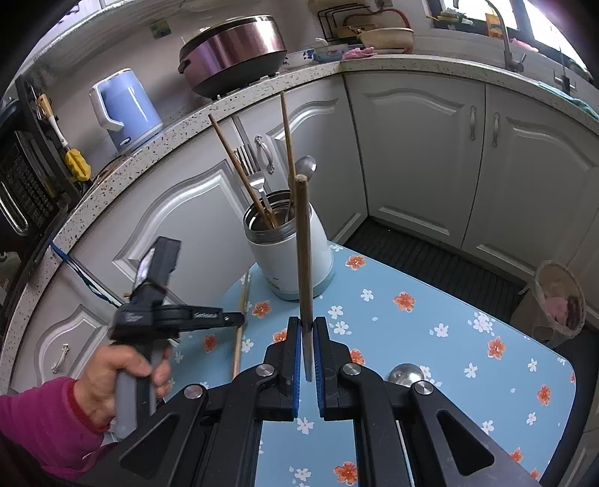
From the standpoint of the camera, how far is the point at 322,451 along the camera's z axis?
7.10 inches

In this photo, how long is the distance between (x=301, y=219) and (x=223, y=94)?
0.648 metres

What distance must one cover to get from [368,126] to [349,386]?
79.1 cm

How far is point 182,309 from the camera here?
0.652 feet

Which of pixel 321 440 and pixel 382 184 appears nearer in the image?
pixel 321 440

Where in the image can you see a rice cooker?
(232, 53)

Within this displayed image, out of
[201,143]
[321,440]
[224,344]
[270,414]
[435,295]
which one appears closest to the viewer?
[270,414]

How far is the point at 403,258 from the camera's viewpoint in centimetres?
86.1

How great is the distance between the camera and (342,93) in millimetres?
575

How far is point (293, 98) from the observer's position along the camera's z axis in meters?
0.477

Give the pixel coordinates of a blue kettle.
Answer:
(125, 112)

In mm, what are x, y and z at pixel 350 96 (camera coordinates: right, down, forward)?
(159, -545, 590)

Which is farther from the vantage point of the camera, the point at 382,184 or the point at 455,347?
the point at 382,184

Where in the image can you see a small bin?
(560, 300)

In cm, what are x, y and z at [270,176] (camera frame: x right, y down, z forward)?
(-7.8, -22.0, 54.4)

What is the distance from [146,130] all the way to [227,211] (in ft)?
0.997

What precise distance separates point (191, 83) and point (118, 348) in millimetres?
673

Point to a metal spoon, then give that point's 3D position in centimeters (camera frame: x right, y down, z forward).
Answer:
[406,375], at (11.0, 11.5, 20.4)

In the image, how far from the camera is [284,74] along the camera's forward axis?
40.8 cm

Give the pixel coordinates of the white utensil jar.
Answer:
(290,255)

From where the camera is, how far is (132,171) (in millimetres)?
278

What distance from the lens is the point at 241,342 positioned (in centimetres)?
29.0
